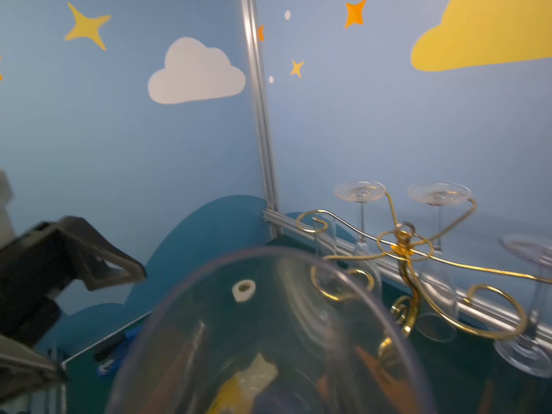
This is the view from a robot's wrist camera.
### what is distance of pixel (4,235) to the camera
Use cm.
It's roughly 18.1 centimetres from the lens.

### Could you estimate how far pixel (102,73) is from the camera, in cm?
Somewhere near 58.5 centimetres.

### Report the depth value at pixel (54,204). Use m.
0.584 metres or so.

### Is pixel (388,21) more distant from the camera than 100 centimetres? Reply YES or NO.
NO

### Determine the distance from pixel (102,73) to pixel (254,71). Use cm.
About 44.1 centimetres apart.

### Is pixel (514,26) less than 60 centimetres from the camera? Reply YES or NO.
YES

